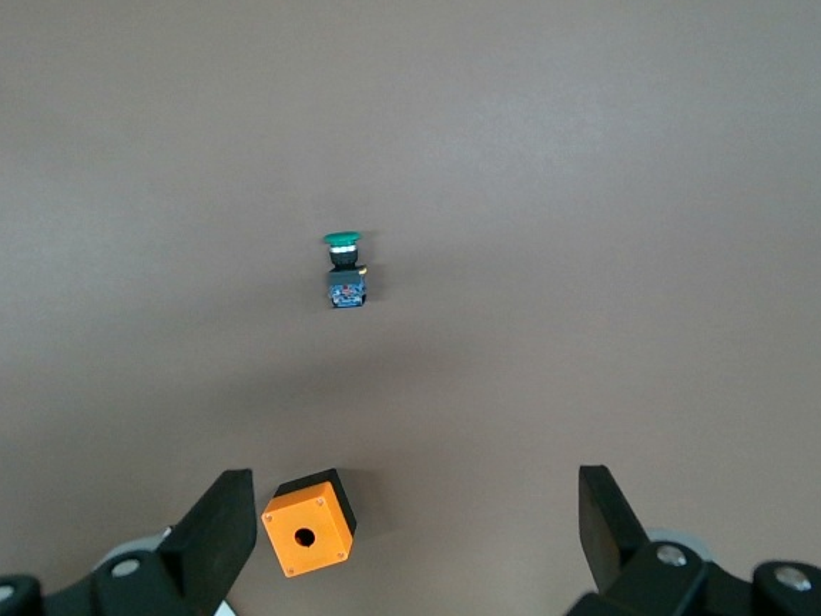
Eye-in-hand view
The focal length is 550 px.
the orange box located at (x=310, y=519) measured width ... 0.09 m
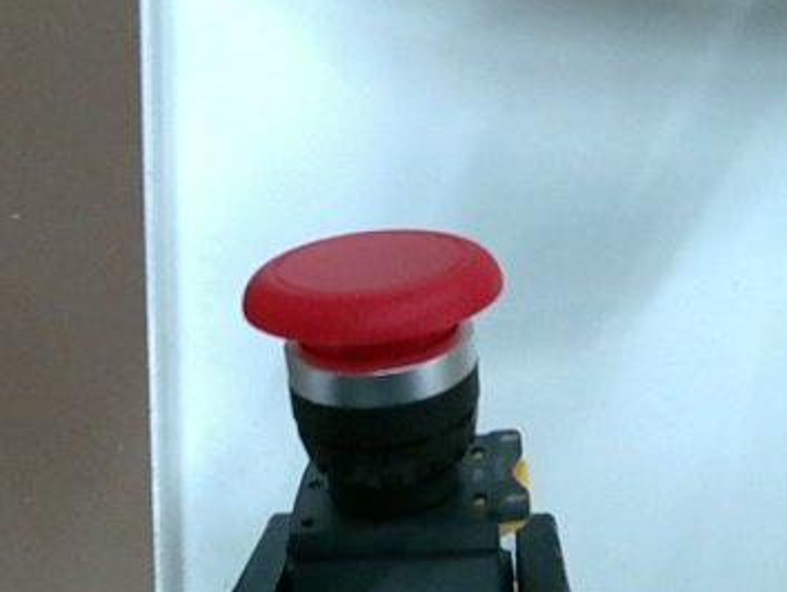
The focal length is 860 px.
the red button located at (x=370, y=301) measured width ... 0.04 m
